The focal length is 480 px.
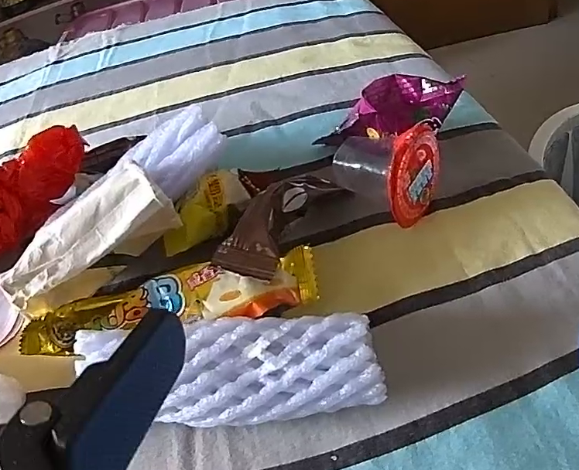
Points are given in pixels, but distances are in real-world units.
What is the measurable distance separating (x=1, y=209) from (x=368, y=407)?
201 mm

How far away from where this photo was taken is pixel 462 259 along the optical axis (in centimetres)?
20.1

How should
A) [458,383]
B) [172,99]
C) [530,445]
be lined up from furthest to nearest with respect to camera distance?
[172,99] > [458,383] > [530,445]

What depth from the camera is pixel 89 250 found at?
0.179 m

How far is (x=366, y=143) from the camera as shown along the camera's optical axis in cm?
22.0

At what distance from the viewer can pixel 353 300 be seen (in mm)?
197

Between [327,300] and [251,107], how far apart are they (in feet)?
0.536

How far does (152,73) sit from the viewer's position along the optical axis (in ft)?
1.213

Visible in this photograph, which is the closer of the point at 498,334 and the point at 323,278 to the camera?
the point at 498,334

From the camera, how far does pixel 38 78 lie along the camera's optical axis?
0.405 metres

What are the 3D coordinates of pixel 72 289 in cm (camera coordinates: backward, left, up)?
(-18.8, 9.3, -2.5)

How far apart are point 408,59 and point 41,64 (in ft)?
1.208

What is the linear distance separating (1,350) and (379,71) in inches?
11.79

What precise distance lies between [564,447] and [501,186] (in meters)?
0.140

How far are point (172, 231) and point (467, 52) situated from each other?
137.4 cm

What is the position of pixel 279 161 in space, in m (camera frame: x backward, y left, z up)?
(-0.268, 0.006, 0.041)

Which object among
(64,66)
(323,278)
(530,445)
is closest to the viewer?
(530,445)

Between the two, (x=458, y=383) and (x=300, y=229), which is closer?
(x=458, y=383)

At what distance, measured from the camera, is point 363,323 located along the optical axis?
155 mm

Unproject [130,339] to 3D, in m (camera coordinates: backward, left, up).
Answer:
(-0.099, 0.035, -0.023)

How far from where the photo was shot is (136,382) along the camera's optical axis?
9.2cm

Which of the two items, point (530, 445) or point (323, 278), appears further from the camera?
point (323, 278)

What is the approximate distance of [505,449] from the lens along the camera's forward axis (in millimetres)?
141
